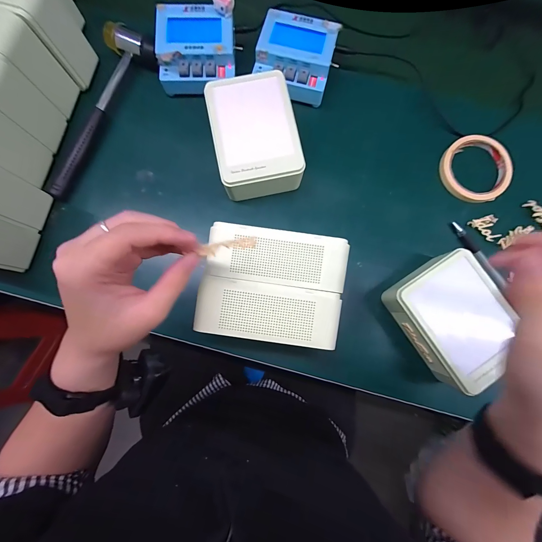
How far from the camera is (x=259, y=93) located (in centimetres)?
34.0

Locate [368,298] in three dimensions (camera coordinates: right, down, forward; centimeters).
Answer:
(13.2, 3.7, 35.4)

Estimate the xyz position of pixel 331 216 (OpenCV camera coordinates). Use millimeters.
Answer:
(85, -75, 367)

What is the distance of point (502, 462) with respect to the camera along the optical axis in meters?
0.18

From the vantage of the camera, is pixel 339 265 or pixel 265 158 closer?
pixel 339 265

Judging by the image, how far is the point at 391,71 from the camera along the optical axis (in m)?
0.40

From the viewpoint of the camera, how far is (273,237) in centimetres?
26.2

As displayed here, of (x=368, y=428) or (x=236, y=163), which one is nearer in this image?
(x=236, y=163)

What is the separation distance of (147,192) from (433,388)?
0.47m

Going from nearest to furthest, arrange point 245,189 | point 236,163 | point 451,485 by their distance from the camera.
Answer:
1. point 451,485
2. point 236,163
3. point 245,189

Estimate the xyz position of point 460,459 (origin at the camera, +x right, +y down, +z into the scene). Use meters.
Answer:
(0.165, 0.165, 0.223)

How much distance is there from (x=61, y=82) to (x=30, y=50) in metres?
0.04

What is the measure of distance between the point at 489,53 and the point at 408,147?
231 mm

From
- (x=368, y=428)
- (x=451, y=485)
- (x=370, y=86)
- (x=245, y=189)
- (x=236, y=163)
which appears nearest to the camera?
(x=451, y=485)

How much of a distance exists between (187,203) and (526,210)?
0.47 m

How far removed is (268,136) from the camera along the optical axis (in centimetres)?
33.3

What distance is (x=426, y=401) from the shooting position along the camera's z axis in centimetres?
34.2

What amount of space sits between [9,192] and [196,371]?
0.36 metres

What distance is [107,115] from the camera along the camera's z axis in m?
0.38

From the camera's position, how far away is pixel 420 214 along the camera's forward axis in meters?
0.37

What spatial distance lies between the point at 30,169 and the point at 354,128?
449 millimetres

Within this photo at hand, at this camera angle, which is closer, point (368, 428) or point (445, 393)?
point (445, 393)

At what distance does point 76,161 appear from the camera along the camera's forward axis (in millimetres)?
367
